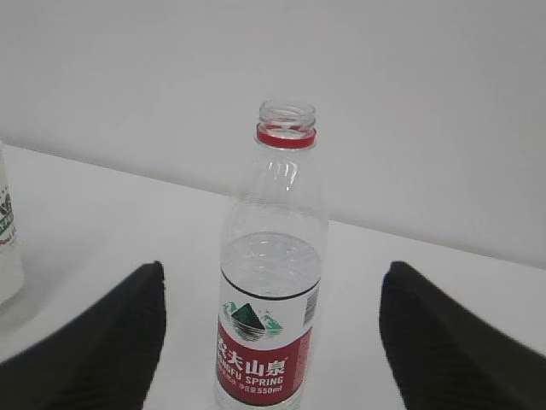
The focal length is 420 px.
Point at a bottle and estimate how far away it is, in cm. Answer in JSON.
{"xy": [268, 289], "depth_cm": 23.0}
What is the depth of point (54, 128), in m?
0.615
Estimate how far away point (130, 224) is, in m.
0.494
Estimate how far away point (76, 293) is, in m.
0.390
